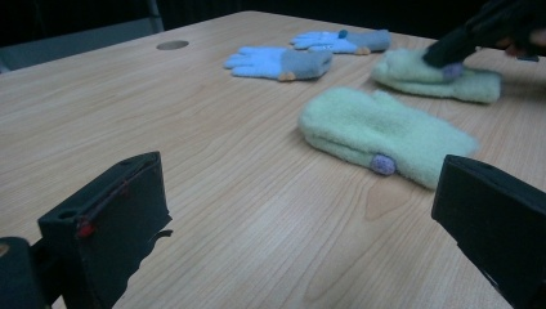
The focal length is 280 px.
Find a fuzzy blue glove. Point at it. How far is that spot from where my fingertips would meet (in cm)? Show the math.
Where the fingertips would meet: at (296, 173), depth: about 11.4 cm
Fuzzy blue glove: at (285, 65), depth: about 31.9 cm
Ahead = object depth - fingertip depth = 31.9 - 11.4 = 20.5 cm
Right of the fingertips: about 0.4 cm
Down from the fingertips: about -11.0 cm
Total distance = sqrt(ahead^2 + right^2 + down^2) = sqrt(20.5^2 + 0.4^2 + (-11.0)^2) = 23.3 cm
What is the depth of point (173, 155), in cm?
21.1
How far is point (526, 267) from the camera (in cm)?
6.3
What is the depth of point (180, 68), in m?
0.356
